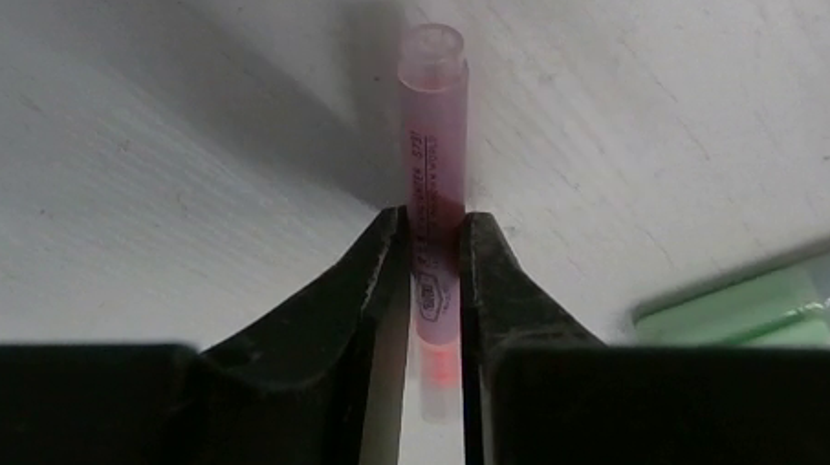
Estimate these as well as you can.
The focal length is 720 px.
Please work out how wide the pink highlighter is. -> 1.2 cm
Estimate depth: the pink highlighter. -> 12.7 cm
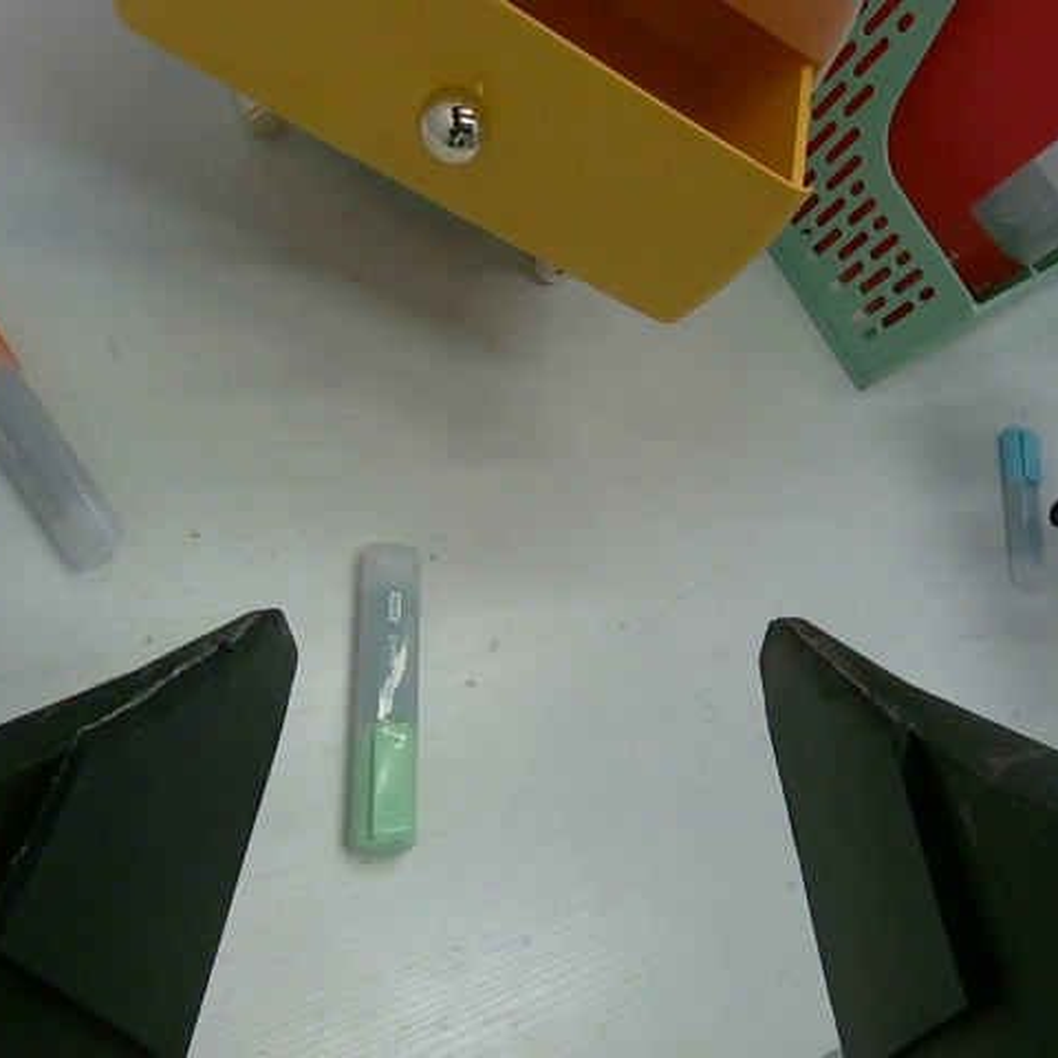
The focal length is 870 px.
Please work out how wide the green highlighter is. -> 2.3 cm
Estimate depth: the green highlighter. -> 33.4 cm
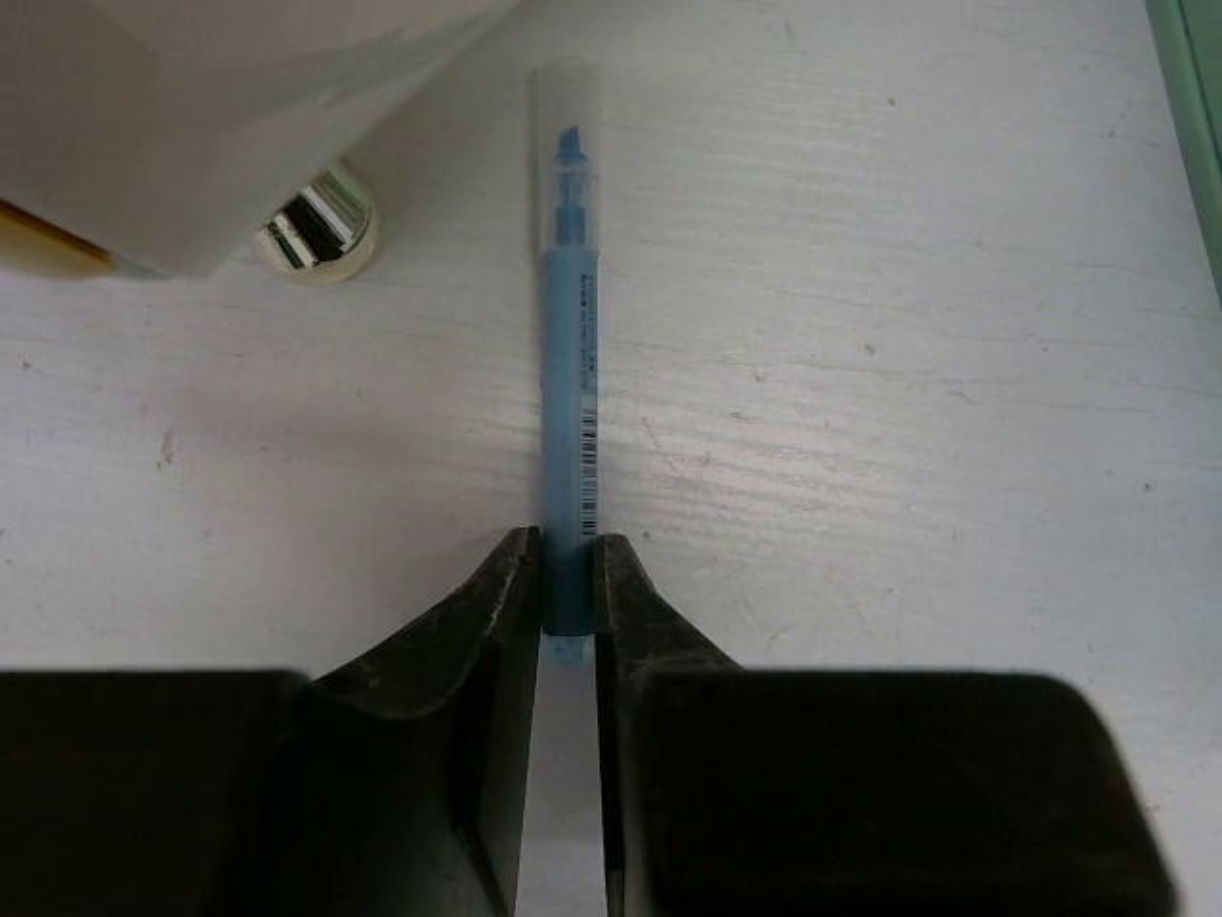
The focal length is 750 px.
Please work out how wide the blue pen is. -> 1.1 cm
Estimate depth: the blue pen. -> 15.8 cm
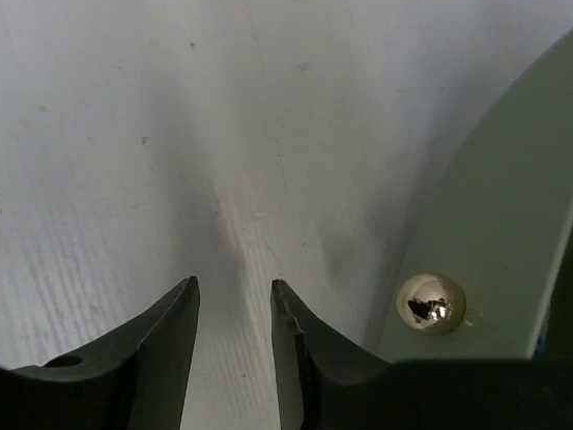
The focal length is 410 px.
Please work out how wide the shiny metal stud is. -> 2.3 cm
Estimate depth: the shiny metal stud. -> 14.1 cm
